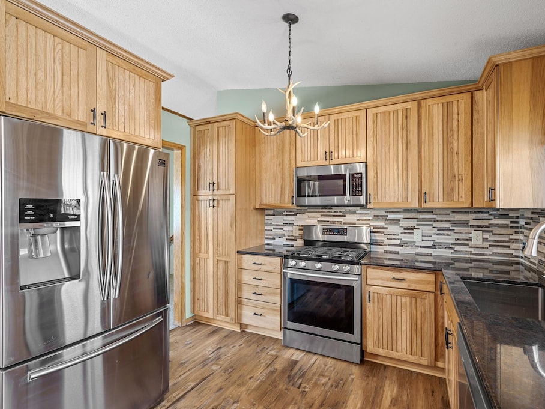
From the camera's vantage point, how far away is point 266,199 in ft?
11.5

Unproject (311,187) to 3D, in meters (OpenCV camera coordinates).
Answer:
(0.43, -0.19, 3.20)

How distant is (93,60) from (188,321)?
2913 millimetres

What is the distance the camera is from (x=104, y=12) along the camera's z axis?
2.10 metres

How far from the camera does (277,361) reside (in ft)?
8.93

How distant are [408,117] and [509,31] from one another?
0.91 metres

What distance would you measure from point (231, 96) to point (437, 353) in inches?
142

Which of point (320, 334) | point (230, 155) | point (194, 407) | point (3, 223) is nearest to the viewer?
point (3, 223)

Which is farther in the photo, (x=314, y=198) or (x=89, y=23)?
(x=314, y=198)

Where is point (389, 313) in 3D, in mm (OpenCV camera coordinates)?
(1021, 949, 2547)

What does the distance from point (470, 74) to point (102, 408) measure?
385 centimetres

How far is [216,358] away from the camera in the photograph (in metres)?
2.78

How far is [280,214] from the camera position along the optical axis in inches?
147

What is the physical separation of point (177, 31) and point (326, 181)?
191cm

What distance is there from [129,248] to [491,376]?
6.21ft

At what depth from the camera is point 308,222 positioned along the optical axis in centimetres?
353

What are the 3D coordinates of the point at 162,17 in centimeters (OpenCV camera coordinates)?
(-80, -138, 218)

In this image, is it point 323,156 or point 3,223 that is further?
point 323,156

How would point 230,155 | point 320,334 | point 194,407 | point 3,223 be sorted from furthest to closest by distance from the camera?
1. point 230,155
2. point 320,334
3. point 194,407
4. point 3,223

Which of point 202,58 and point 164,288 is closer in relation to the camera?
point 164,288

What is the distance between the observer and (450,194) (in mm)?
2580

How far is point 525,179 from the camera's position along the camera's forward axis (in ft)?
6.36

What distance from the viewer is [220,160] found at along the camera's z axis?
3.41 meters
